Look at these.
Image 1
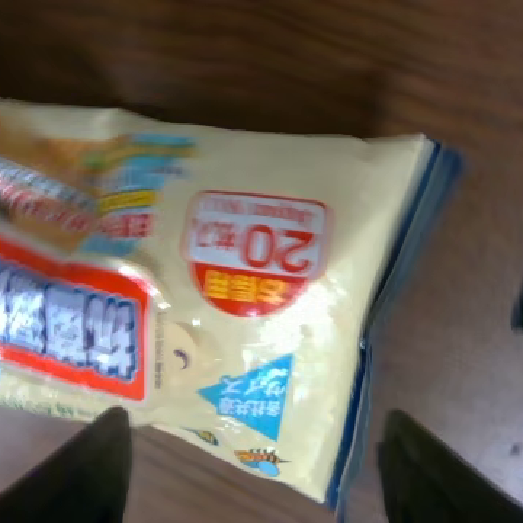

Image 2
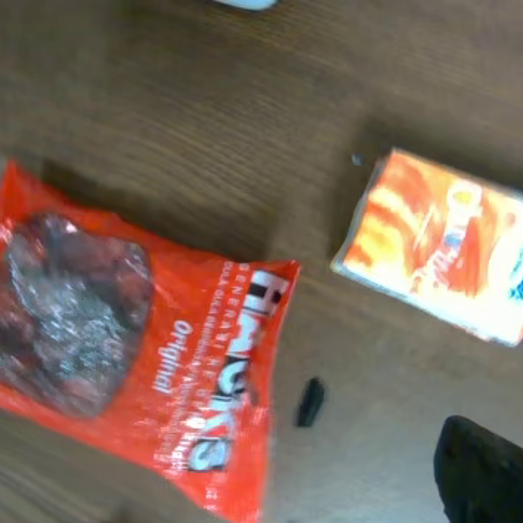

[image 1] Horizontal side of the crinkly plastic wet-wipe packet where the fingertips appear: right
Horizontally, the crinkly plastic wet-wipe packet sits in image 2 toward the right.
